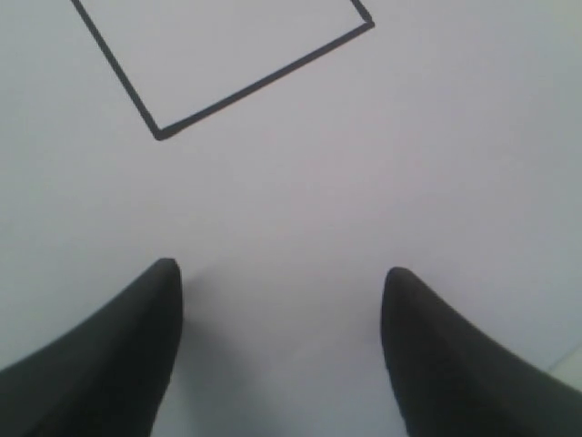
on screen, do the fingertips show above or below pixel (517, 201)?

The fingertips appear below pixel (517, 201) in the image.

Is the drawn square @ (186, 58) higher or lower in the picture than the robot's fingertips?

In the picture, the drawn square @ (186, 58) appears higher than the robot's fingertips.

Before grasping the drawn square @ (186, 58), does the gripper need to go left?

yes

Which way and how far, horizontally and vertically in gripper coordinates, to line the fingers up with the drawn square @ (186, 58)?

The gripper should go 0.036 m to the left and 0.063 m up.

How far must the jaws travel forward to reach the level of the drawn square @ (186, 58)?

Close to 0.070 m.

